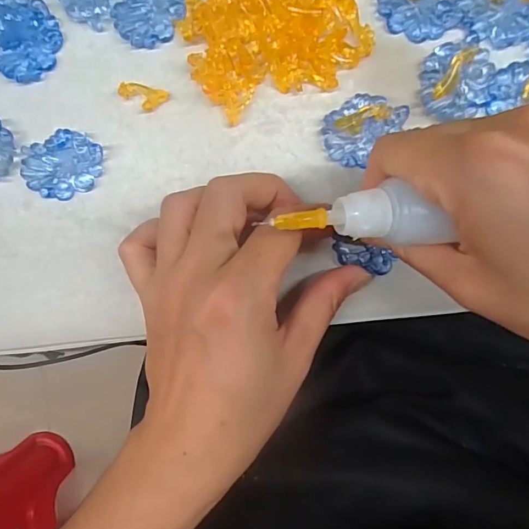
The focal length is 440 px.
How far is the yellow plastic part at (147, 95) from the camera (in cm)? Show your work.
Edge pixels: (118, 87), (168, 100)
Actual size ~ 2.4 cm
Size in the image = sqrt((168 - 118)**2 + (100 - 87)**2) = 52 px
Distance = focal length * actual size / size in the image = 440 * 2.4 / 52 = 20.3 cm
